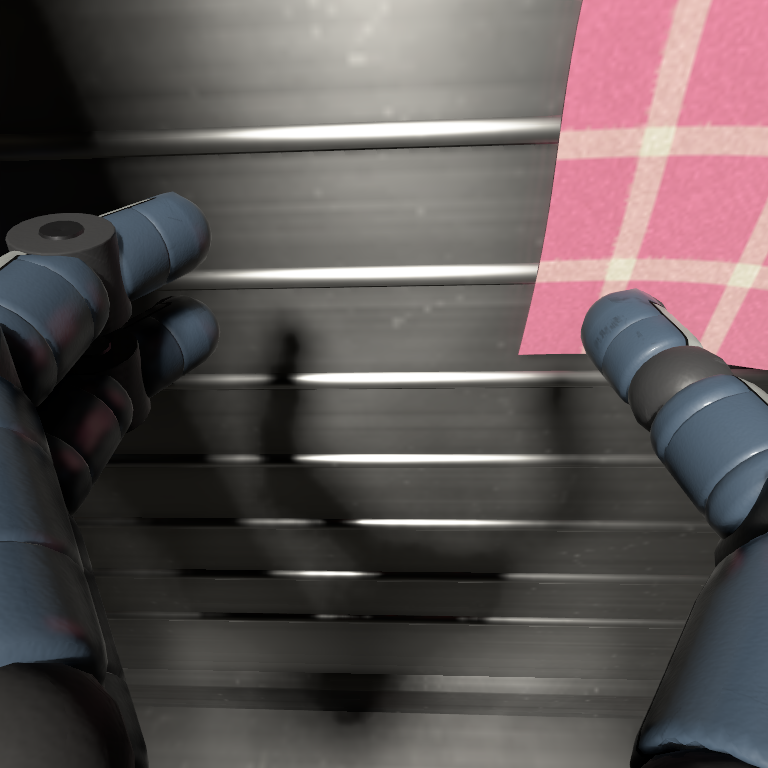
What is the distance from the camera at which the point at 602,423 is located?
232 millimetres

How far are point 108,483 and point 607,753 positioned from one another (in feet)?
1.170

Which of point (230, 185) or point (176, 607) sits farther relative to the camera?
point (176, 607)

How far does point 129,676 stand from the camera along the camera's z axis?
39.5cm

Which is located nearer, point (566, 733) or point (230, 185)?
point (230, 185)

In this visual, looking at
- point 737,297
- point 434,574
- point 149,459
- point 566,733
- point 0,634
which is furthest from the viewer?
point 566,733

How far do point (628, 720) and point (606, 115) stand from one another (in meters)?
0.401

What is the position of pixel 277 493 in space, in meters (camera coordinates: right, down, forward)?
(-0.049, 0.051, 0.268)

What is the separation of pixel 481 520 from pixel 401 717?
214mm

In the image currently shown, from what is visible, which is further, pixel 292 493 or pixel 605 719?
pixel 605 719

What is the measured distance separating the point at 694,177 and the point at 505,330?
7.3 centimetres

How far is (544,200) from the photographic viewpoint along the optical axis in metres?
0.175

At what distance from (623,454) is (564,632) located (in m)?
0.152

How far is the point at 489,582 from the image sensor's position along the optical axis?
0.304 meters

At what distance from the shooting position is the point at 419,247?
18.6 centimetres

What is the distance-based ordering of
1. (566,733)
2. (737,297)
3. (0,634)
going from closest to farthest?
(0,634) < (737,297) < (566,733)

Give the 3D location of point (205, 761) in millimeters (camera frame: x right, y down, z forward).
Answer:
(-120, 253, 388)

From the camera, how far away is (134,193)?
7.02 inches

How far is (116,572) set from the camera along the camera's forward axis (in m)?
0.314

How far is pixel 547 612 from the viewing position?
0.326m

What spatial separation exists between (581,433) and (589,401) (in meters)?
0.017

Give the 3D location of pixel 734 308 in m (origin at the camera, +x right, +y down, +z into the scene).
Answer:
(0.116, -0.025, 0.192)

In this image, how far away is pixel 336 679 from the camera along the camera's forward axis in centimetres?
38.7
